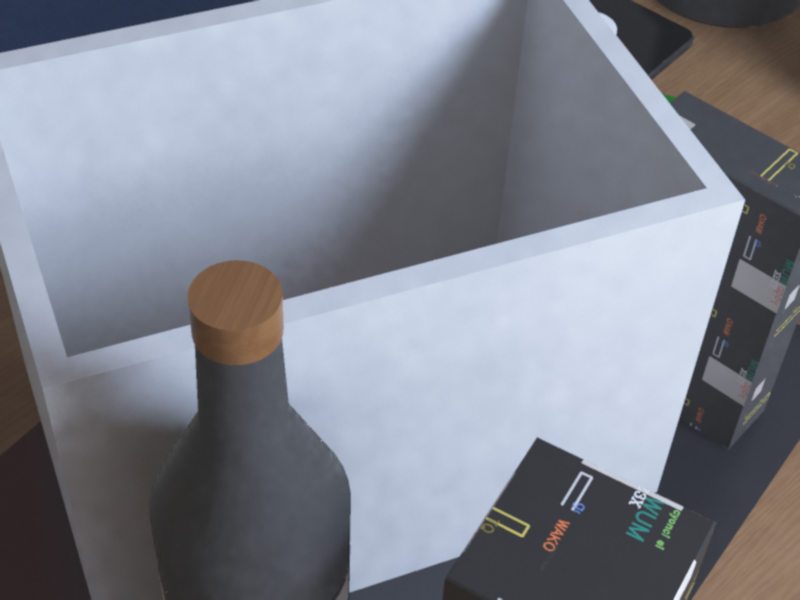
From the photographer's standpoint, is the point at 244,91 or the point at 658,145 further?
the point at 244,91

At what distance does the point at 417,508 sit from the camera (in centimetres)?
68.5

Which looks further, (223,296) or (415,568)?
(415,568)

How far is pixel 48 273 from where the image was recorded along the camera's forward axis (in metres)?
0.745

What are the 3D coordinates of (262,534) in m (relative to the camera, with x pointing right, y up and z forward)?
(-0.049, -0.083, 0.500)

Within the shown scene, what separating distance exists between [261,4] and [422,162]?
0.150 metres

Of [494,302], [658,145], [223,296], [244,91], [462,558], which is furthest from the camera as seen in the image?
[244,91]

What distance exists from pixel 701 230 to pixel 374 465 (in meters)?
0.179

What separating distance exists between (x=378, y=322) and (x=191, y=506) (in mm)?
114

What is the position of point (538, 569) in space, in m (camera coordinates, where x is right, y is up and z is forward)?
(0.047, -0.091, 0.481)

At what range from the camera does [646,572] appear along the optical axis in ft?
1.579

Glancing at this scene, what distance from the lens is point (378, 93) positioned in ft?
2.433

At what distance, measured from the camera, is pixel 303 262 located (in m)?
0.814

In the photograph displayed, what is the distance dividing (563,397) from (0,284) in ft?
1.221

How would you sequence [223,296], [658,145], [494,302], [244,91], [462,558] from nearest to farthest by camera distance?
[223,296] → [462,558] → [494,302] → [658,145] → [244,91]

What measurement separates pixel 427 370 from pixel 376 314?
0.171 feet

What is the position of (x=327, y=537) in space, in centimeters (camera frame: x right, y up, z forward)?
(-2.6, -8.7, 51.8)

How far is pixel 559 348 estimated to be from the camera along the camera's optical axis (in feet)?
2.073

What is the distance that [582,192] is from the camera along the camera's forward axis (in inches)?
28.75

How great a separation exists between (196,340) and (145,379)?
9.6cm

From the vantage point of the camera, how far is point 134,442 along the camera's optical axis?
1.856ft

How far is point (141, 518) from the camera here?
60.5 cm
